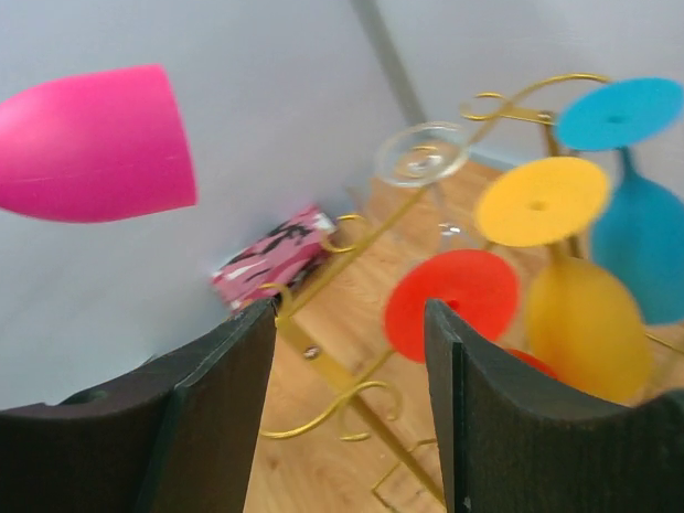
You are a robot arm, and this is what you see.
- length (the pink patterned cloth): 0.24 metres
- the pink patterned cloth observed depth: 0.86 metres
